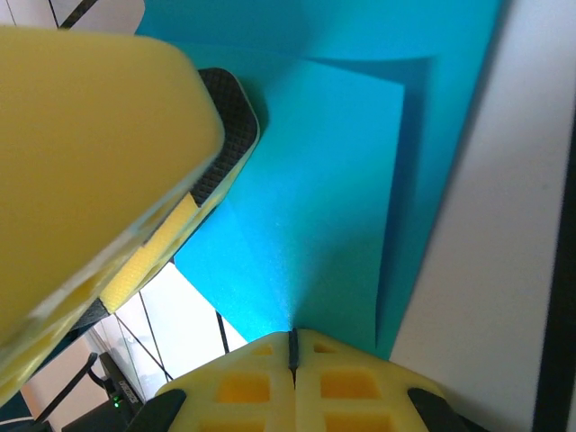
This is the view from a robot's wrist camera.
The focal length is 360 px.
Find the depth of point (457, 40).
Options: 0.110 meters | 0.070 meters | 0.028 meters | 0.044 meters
0.044 meters
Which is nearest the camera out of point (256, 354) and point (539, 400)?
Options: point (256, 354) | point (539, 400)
point (539, 400)
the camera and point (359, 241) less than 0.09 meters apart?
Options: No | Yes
Yes
